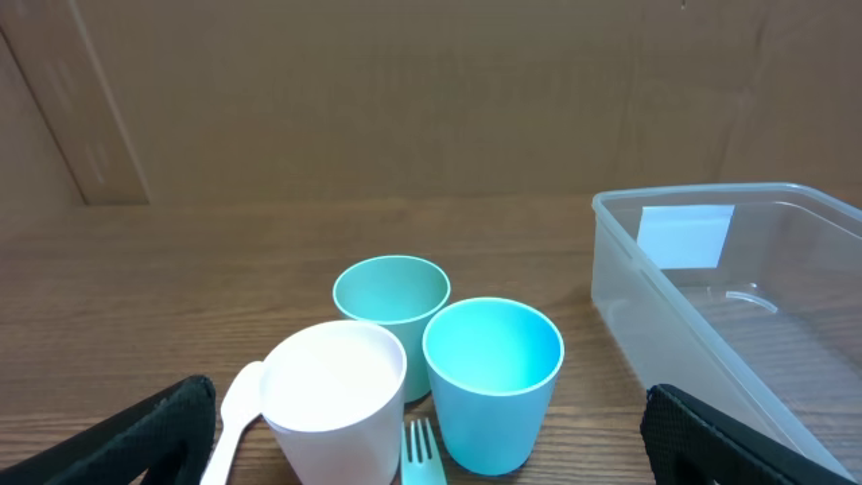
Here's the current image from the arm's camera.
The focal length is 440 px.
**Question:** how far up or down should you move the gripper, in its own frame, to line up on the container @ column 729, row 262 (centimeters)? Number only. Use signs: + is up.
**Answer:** -11.4

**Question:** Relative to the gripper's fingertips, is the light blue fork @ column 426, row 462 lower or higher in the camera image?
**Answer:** lower

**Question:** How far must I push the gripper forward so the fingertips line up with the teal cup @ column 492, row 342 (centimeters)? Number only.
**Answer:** 15.3

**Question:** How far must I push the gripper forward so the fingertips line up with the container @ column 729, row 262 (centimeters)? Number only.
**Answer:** 27.3

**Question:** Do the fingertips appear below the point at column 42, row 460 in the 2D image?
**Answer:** no

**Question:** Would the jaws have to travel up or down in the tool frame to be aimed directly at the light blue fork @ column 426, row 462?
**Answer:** down

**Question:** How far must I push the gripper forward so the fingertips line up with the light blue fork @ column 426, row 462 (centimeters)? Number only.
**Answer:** 10.7

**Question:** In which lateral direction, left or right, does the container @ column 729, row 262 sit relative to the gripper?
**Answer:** right

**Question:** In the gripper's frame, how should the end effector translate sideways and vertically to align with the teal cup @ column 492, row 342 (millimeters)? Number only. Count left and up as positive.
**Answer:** -38, -108

